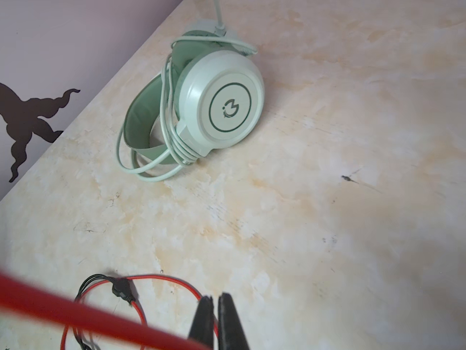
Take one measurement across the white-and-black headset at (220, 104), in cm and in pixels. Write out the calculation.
True size ≈ 13.3 cm
Edge pixels: (162, 70), (254, 124)
Apparent size = √((254 - 162)² + (124 - 70)²) = 107 px
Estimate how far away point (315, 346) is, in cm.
17.8
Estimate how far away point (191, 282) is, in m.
0.24
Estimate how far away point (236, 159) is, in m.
0.29
